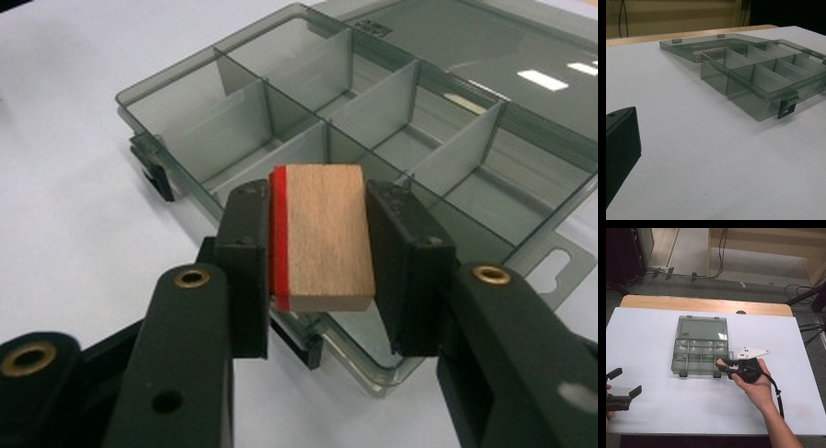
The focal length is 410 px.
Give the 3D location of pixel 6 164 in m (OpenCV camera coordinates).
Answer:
(-0.187, -0.038, 0.253)

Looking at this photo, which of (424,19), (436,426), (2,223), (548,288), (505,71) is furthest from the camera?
(424,19)

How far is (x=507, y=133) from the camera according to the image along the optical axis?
0.19m

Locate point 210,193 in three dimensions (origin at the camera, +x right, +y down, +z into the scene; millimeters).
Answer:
(-36, -13, 164)

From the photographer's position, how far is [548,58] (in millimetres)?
263

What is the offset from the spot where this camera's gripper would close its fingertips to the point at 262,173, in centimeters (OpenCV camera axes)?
(-2.2, -2.9, 6.4)

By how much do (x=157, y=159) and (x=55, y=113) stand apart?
5.70 inches

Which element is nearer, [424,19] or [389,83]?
[389,83]

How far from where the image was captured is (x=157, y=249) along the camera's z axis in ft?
0.67

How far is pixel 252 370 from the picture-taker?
163 millimetres

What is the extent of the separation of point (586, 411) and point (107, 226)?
217 mm

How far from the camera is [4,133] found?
0.894ft

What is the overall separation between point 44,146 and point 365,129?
20.7 cm

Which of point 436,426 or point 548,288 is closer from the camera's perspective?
point 436,426

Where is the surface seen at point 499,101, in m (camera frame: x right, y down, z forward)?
(0.089, -0.054, 0.182)

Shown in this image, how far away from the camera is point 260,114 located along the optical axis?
0.22 meters

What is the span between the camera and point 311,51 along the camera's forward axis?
8.75 inches

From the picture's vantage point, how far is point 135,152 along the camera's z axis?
0.20 metres

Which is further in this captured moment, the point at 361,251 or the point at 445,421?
the point at 445,421

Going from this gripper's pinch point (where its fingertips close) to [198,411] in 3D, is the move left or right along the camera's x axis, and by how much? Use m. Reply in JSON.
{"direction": "left", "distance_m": 0.017}

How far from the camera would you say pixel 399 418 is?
148 millimetres

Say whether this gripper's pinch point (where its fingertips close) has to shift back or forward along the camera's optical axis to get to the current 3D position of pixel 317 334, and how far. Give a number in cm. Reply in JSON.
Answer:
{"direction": "forward", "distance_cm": 2.8}

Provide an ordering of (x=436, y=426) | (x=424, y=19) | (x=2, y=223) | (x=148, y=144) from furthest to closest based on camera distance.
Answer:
(x=424, y=19), (x=2, y=223), (x=148, y=144), (x=436, y=426)

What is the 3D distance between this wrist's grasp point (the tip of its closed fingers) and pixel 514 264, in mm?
72

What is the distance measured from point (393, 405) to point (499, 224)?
0.10 m

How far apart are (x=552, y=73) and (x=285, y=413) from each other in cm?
25.3

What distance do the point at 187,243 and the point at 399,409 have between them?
122mm
